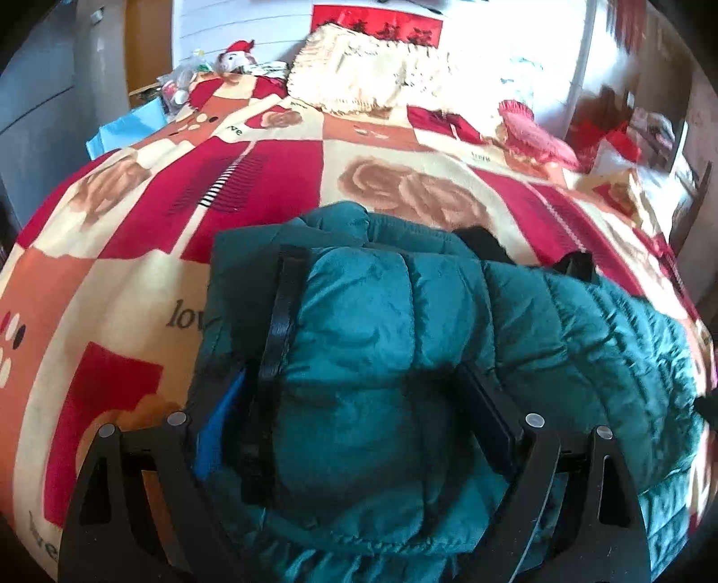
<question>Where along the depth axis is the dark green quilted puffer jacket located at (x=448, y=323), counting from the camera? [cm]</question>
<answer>10.5</answer>
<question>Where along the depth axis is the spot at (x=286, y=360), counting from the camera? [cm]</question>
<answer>9.1</answer>
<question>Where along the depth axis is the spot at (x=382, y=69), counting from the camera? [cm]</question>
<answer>66.9</answer>
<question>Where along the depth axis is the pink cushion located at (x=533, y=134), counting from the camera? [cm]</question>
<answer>66.6</answer>
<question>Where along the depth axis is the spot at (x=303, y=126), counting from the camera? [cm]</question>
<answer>49.9</answer>
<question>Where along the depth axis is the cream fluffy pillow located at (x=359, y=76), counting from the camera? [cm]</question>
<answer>66.4</answer>
